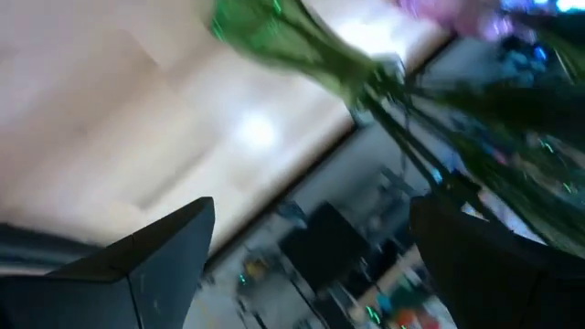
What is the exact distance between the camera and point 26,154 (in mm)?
185

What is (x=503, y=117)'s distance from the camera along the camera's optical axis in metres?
0.102

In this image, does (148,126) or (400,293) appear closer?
(148,126)

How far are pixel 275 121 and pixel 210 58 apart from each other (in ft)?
0.345

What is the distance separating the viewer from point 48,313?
0.042m

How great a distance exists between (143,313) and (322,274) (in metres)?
2.495

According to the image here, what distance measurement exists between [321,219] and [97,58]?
2.510 meters

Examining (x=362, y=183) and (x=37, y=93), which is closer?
(x=37, y=93)

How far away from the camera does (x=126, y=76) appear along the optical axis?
193 millimetres

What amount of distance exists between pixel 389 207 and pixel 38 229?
301.8 centimetres

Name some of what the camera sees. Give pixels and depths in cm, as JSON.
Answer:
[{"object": "green vase", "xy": [273, 37], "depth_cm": 17.3}]

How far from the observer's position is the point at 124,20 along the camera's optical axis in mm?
173

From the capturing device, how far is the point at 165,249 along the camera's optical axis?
2.83 inches

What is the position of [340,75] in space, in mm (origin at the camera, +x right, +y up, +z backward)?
(26, 44, -152)

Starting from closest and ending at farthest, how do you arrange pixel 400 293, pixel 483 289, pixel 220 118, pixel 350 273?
pixel 483 289 → pixel 220 118 → pixel 350 273 → pixel 400 293

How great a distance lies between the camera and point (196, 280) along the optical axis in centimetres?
9.2

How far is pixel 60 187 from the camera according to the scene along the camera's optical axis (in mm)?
211

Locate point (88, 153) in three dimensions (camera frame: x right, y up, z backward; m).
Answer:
(-0.143, 0.006, -0.208)
